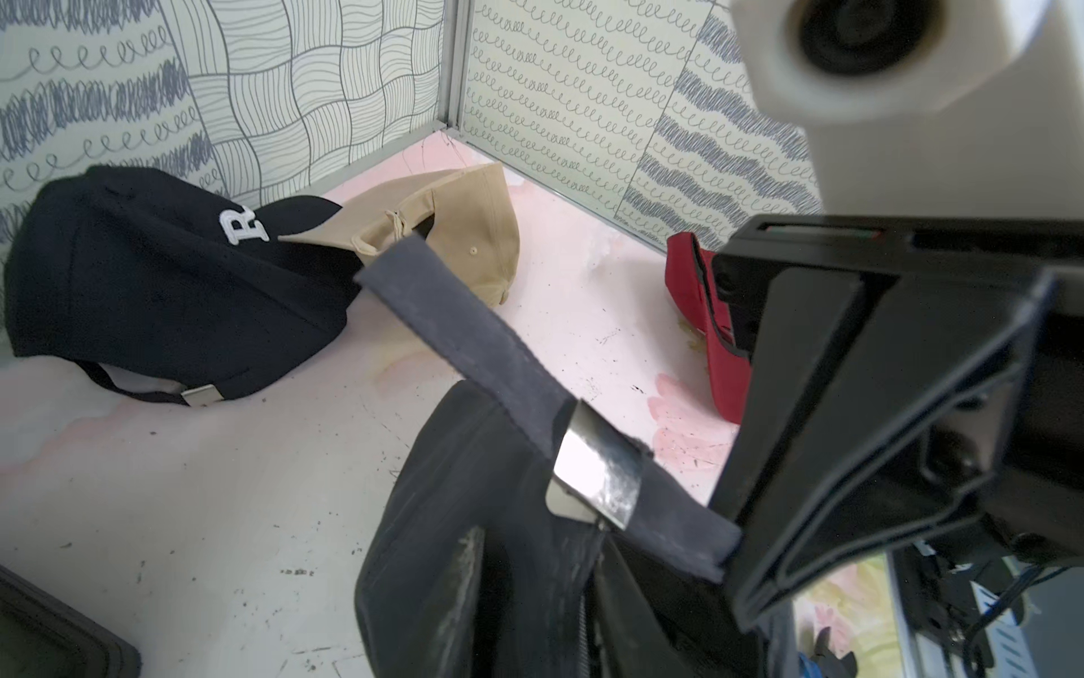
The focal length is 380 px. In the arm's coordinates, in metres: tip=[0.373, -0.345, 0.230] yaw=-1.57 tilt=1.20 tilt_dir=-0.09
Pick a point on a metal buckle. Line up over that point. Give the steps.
Metal buckle: pixel (600, 462)
Going straight down, the gripper lands at: (535, 545)
Error right in the image ≈ 0.004 m
Error up in the image ≈ 0.005 m
Image right, in the arm's axes = (cos(yaw), sin(yaw)) = (cos(-1.57), sin(-1.57)) = (0.001, -1.000)
Image up, in the arm's axes = (-sin(yaw), cos(yaw)) = (1.000, 0.001)
Move = error right × image right + error up × image up = 0.004 × (0.001, -1.000) + 0.005 × (1.000, 0.001) = (0.005, -0.004) m
Goal = tip + move = (0.373, -0.345) + (0.005, -0.004) = (0.378, -0.349) m
Distance to move = √(0.005² + (-0.004)²) = 0.006 m
Lined up already (within 0.02 m)? 0.006 < 0.02, so yes
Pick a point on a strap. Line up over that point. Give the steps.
Strap: pixel (683, 533)
Going straight down, the gripper lands at: (535, 545)
Error right in the image ≈ 0.023 m
Error up in the image ≈ -0.004 m
Image right, in the arm's axes = (cos(yaw), sin(yaw)) = (cos(-1.57), sin(-1.57)) = (0.001, -1.000)
Image up, in the arm's axes = (-sin(yaw), cos(yaw)) = (1.000, 0.001)
Move = error right × image right + error up × image up = 0.023 × (0.001, -1.000) + (-0.004) × (1.000, 0.001) = (-0.004, -0.023) m
Goal = tip + move = (0.373, -0.345) + (-0.004, -0.023) = (0.369, -0.368) m
Distance to move = √((-0.004)² + (-0.023)²) = 0.023 m
Lined up already (within 0.02 m)? 0.023 ≥ 0.02, so no
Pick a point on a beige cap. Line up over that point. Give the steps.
Beige cap: pixel (464, 199)
Going straight down, the gripper lands at: (535, 545)
Error right in the image ≈ -0.047 m
Error up in the image ≈ 0.335 m
Image right, in the arm's axes = (cos(yaw), sin(yaw)) = (cos(-1.57), sin(-1.57)) = (0.001, -1.000)
Image up, in the arm's axes = (-sin(yaw), cos(yaw)) = (1.000, 0.001)
Move = error right × image right + error up × image up = -0.047 × (0.001, -1.000) + 0.335 × (1.000, 0.001) = (0.335, 0.047) m
Goal = tip + move = (0.373, -0.345) + (0.335, 0.047) = (0.708, -0.298) m
Distance to move = √(0.335² + 0.047²) = 0.338 m
Lined up already (within 0.02 m)? 0.338 ≥ 0.02, so no
